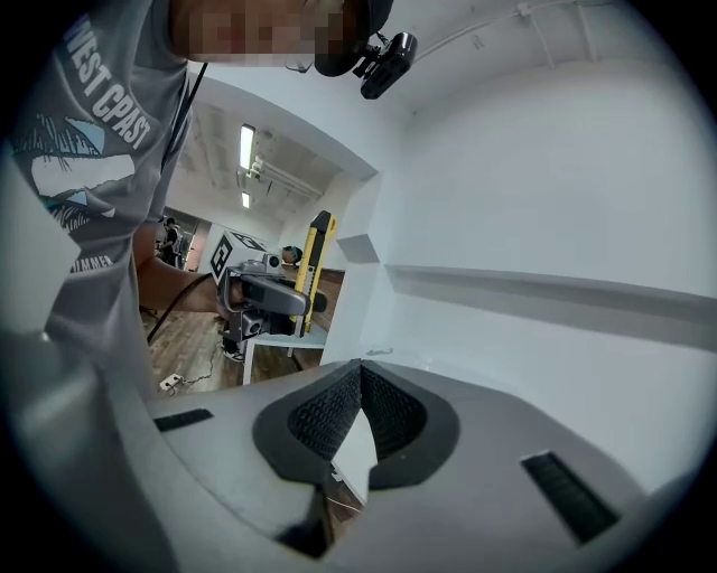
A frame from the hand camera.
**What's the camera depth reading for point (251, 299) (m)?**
roughly 0.19 metres

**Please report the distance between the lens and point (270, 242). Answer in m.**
roughly 5.41 metres

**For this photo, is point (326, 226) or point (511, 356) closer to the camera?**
point (326, 226)

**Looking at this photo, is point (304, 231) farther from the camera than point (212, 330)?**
yes

